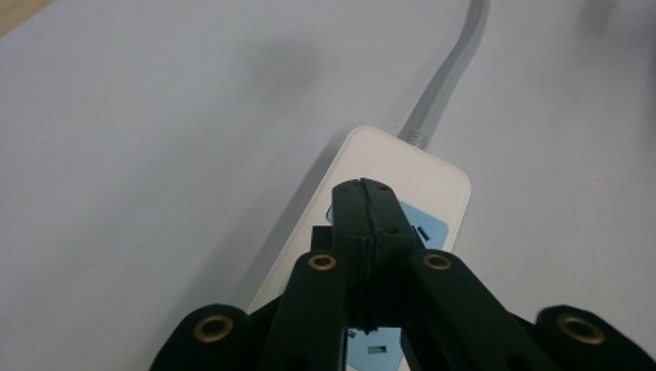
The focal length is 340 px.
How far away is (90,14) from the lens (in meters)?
0.229

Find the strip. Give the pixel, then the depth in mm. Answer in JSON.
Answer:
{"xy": [421, 173], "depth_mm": 173}

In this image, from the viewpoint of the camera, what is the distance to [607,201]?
21.1 centimetres

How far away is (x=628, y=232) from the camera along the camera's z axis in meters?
0.204

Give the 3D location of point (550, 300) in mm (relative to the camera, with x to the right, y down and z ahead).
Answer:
(122, 63, 183)

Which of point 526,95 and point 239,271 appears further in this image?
point 526,95

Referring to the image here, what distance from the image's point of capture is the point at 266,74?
0.735 ft

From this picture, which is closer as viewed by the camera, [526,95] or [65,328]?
[65,328]

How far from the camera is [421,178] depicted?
172mm

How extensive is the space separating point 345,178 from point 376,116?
0.070 meters

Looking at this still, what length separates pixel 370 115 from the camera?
0.721ft

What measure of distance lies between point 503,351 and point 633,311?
0.667 feet

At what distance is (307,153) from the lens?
204 millimetres

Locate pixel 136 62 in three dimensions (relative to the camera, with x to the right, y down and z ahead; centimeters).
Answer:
(-12.5, -8.0, 21.7)

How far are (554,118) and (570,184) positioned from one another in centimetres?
5.1

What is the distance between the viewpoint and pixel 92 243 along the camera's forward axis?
17.1 centimetres

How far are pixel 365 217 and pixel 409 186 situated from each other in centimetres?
8.9
